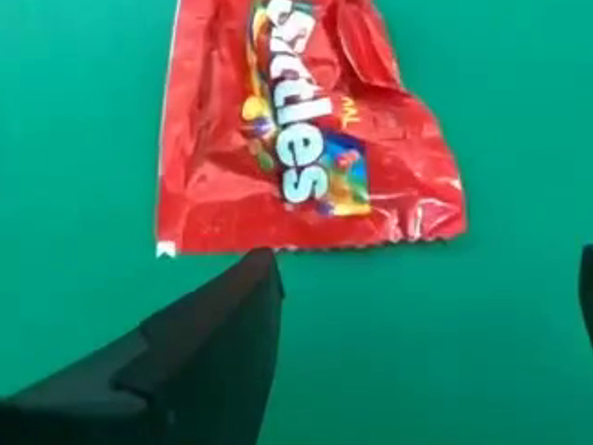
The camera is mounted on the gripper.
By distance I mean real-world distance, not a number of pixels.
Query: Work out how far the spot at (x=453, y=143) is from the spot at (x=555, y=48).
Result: Estimated: 0.039 metres.
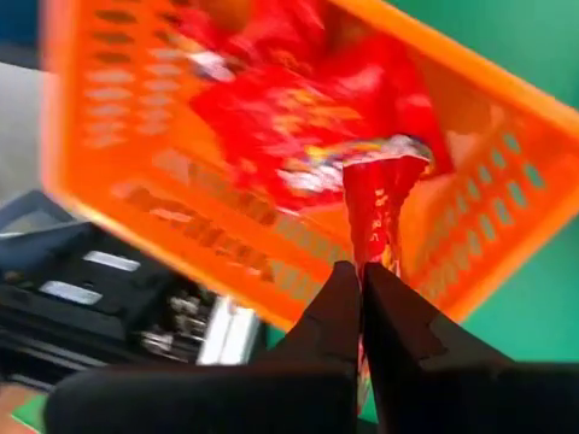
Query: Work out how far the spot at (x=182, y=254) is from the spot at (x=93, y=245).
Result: Estimated: 0.271 metres.
